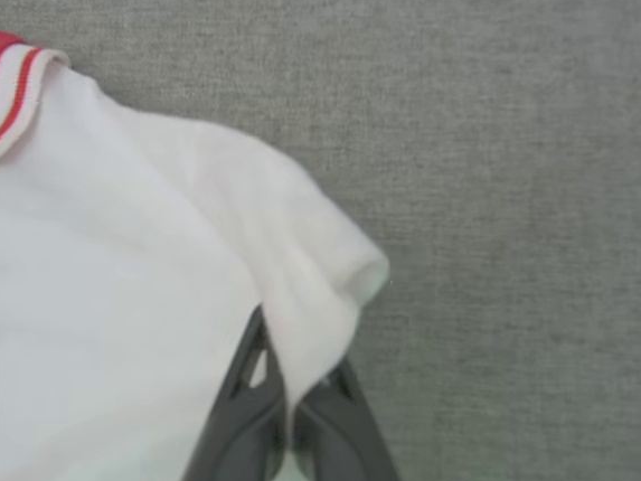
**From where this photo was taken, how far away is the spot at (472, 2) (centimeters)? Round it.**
16 centimeters

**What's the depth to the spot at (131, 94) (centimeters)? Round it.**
15 centimeters

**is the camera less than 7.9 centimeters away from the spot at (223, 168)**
No

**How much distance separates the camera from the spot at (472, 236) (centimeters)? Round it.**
15 centimeters

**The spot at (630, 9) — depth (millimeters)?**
157 millimeters

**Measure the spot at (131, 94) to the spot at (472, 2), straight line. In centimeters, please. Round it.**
10 centimeters

